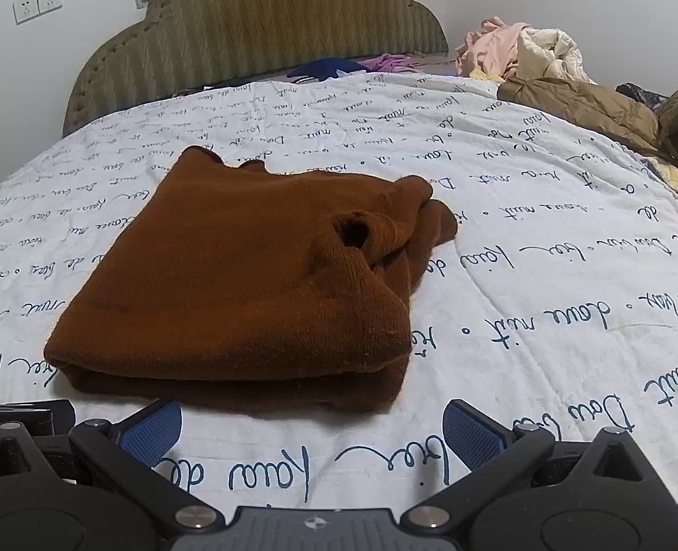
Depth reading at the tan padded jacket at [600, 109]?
20.2 in
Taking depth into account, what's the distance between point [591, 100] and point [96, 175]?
31.4 in
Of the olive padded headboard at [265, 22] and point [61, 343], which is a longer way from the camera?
the olive padded headboard at [265, 22]
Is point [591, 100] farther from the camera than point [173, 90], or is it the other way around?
point [173, 90]
